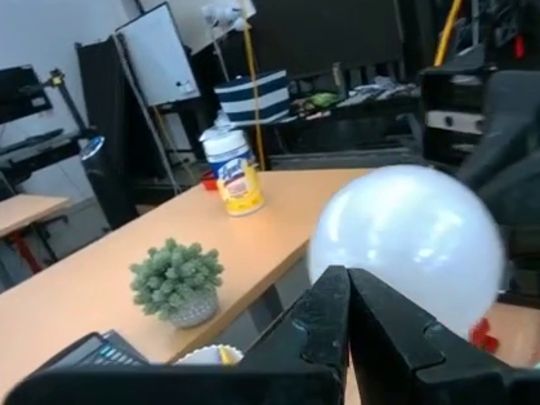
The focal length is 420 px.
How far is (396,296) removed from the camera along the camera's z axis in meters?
0.083

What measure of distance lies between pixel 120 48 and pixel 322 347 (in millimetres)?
4207

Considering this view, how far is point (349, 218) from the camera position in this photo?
0.114 m

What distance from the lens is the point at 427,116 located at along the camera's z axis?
0.228 m

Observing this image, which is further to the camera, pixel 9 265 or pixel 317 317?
pixel 9 265

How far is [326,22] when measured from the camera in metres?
3.338

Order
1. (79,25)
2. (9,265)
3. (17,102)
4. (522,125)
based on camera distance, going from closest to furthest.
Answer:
(522,125)
(9,265)
(17,102)
(79,25)

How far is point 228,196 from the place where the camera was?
3.740 ft

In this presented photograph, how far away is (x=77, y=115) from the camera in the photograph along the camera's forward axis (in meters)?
3.061

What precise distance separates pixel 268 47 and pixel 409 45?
1199mm

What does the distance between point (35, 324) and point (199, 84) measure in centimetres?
307.9

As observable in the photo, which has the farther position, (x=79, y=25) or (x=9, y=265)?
(x=79, y=25)

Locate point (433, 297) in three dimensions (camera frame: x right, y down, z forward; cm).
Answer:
(4.3, 2.5, 10.4)

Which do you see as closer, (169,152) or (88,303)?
(88,303)

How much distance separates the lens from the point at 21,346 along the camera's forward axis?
2.767 ft

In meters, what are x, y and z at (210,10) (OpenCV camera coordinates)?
(-0.508, -1.670, 3.736)

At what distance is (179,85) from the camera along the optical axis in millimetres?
3763

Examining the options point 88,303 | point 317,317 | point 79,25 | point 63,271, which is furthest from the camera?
point 79,25

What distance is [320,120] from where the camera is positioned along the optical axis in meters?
2.295

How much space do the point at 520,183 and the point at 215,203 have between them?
1.215 meters

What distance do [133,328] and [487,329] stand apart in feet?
1.984

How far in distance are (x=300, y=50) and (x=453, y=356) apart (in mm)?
3706

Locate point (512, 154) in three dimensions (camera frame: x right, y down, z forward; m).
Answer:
(0.093, -0.019, 0.153)
